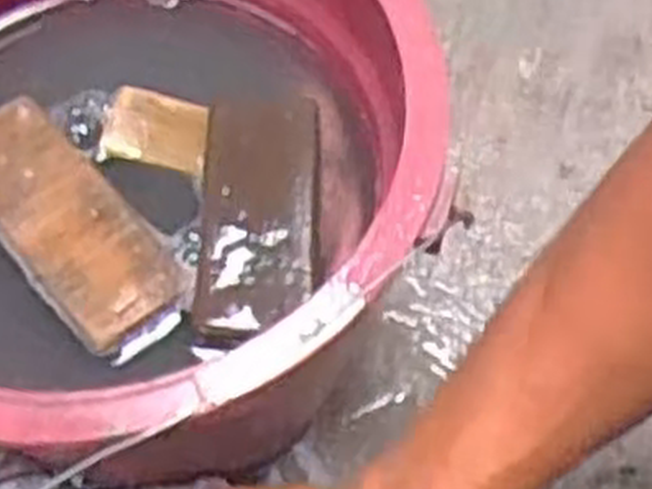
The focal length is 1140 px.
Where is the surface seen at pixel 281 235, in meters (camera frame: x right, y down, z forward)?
(-0.020, -0.004, 0.510)

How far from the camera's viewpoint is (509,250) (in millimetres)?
660

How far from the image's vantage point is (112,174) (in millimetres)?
526

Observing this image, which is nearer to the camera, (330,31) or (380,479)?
(380,479)

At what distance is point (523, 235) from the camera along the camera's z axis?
667mm

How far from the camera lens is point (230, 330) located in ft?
1.60

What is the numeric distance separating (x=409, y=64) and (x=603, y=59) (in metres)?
0.30

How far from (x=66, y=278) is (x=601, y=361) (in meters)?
0.23

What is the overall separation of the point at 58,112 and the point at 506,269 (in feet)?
0.89

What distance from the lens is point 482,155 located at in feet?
2.27

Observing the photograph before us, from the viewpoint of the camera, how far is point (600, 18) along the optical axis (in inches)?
29.07

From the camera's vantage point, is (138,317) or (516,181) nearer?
(138,317)

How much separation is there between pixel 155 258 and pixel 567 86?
32.9 centimetres

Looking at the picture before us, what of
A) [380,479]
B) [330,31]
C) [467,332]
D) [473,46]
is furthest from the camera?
[473,46]

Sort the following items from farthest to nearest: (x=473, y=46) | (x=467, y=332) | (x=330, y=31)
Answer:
(x=473, y=46) > (x=467, y=332) > (x=330, y=31)

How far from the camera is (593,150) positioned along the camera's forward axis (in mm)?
691

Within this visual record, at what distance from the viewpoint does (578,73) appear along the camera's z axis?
28.16 inches

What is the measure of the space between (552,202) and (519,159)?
0.113ft

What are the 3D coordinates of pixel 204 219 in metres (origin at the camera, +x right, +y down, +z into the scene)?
(-0.054, -0.011, 0.508)

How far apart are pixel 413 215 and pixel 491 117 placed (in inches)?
11.60

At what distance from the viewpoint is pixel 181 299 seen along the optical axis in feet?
1.61

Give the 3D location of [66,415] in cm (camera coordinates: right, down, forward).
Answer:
(-8.9, 5.9, 39.6)

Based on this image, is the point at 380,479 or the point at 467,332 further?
the point at 467,332
